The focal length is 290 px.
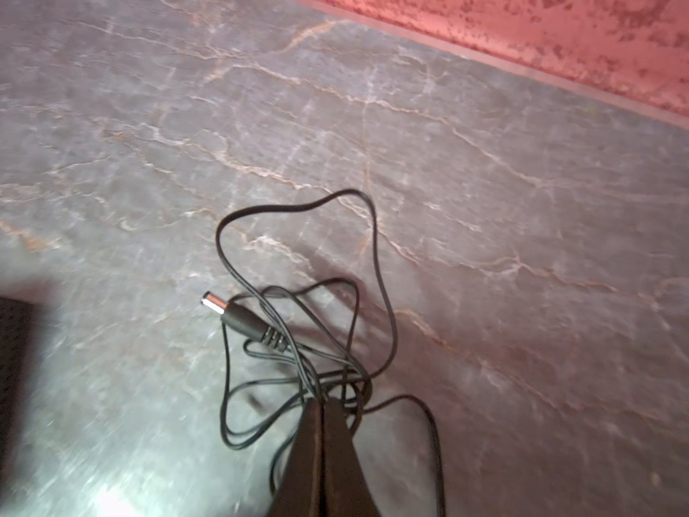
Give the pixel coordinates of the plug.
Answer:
[223,308]

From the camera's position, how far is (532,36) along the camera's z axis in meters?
0.192

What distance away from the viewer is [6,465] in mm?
133

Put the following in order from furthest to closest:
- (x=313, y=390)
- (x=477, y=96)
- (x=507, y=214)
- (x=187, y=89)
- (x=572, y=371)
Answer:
1. (x=187, y=89)
2. (x=477, y=96)
3. (x=507, y=214)
4. (x=572, y=371)
5. (x=313, y=390)

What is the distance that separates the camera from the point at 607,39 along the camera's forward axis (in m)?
0.175

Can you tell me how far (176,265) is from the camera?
6.36 inches

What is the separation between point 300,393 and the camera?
5.28 inches

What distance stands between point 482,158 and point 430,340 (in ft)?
0.323

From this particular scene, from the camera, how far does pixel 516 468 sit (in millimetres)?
123

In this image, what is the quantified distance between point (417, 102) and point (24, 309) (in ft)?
0.866

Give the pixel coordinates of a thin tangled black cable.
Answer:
(375,251)

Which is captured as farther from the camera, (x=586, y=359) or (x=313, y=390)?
(x=586, y=359)

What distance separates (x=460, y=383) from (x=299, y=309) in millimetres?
79

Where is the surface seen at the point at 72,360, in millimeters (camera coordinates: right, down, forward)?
(-150, 53, 148)

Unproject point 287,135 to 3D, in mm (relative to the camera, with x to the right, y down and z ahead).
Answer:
(-38, -75, 185)

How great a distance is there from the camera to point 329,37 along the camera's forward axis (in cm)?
21.1

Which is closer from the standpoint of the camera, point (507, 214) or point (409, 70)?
point (507, 214)

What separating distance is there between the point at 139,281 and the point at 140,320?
0.022 meters

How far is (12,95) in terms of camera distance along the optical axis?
0.225 m
